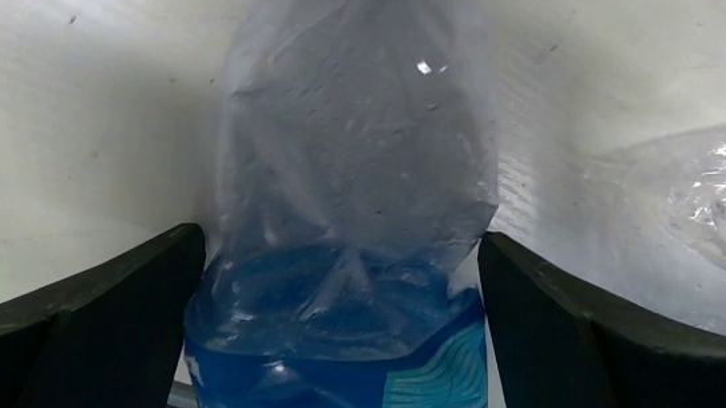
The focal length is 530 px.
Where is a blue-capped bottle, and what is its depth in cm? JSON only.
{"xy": [337, 357], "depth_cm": 12.5}
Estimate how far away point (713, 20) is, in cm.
12.4
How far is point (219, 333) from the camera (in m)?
0.127
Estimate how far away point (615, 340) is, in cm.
7.0
